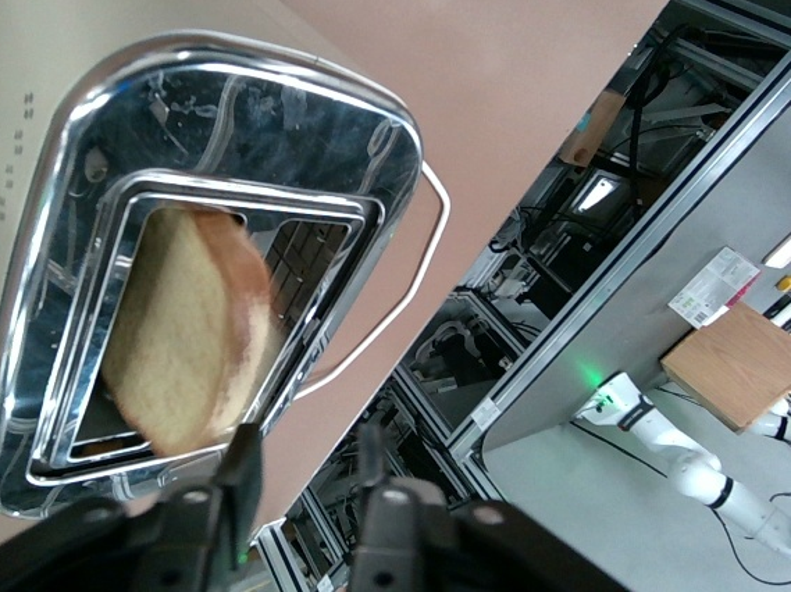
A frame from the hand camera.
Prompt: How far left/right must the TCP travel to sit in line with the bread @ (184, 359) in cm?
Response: 5.3 left

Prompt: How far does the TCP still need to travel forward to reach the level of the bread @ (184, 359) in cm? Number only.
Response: 4.7

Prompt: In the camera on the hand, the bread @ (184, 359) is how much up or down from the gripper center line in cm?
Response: 1.6 up

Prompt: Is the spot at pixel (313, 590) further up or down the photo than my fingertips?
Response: down

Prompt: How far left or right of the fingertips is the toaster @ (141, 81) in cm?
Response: 4.9 left

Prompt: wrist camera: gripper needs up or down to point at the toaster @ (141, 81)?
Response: up

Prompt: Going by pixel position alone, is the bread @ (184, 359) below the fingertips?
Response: no

